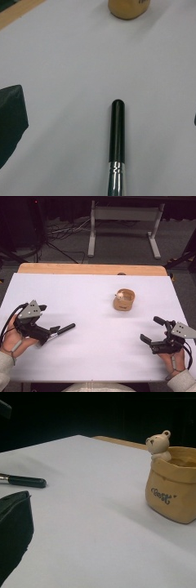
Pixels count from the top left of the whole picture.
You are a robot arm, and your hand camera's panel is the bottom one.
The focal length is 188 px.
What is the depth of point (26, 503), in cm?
7.9
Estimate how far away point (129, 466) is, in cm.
41.9
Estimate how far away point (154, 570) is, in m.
0.179
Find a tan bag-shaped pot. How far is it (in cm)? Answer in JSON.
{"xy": [180, 487], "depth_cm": 21.4}
